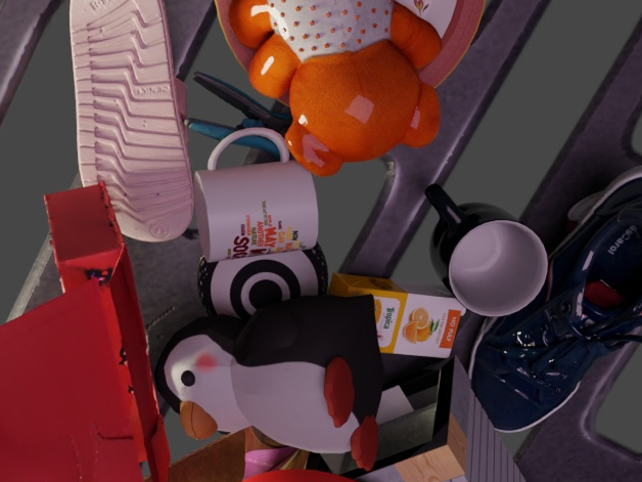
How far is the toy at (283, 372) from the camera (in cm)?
77.9
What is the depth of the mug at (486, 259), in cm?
82.0
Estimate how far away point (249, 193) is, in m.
0.739
